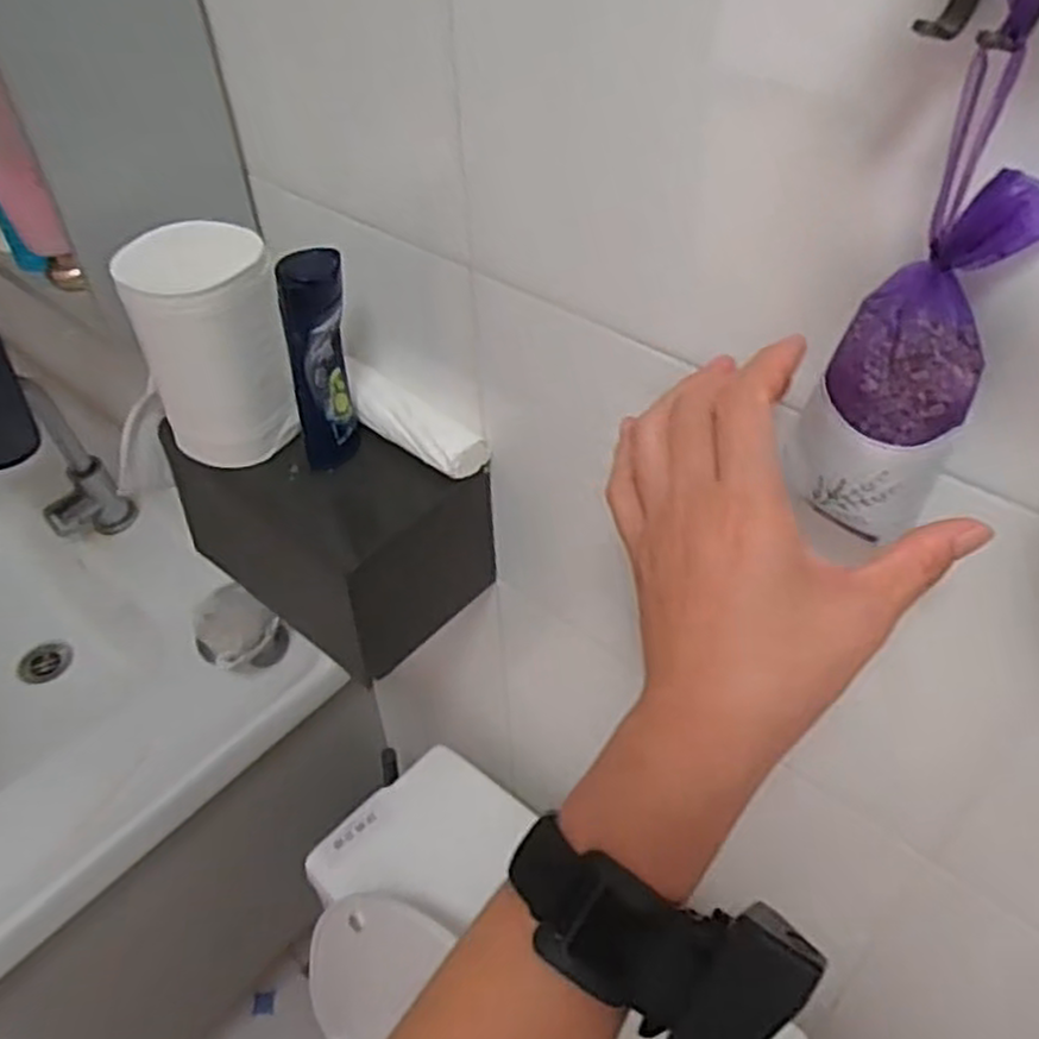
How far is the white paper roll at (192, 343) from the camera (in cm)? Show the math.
Opposite edges: (173, 223), (266, 461)
Actual size ≈ 15.4 cm
Apparent size = √((266 - 173)² + (461 - 223)²) = 256 px
Focal length ≈ 870 px
Distance = focal length · actual size / apparent size = 870 · 15.4 / 256 = 52.3 cm
